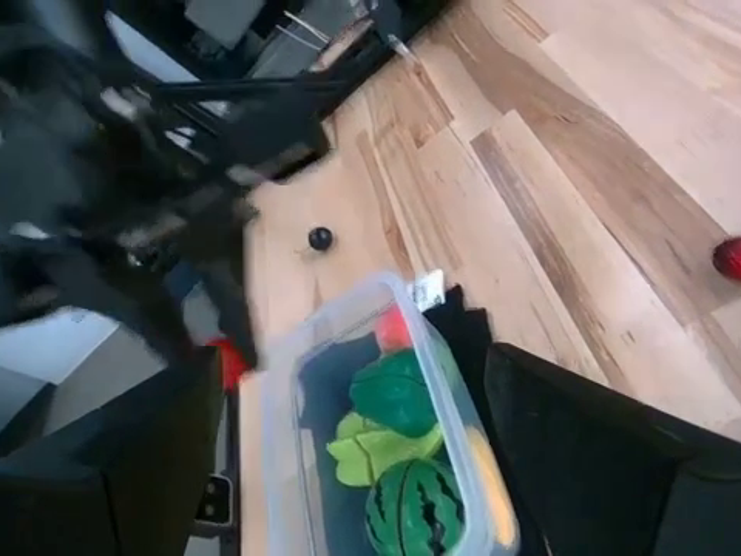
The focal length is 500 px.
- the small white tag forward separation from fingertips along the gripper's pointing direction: 10 inches
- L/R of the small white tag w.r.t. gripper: right
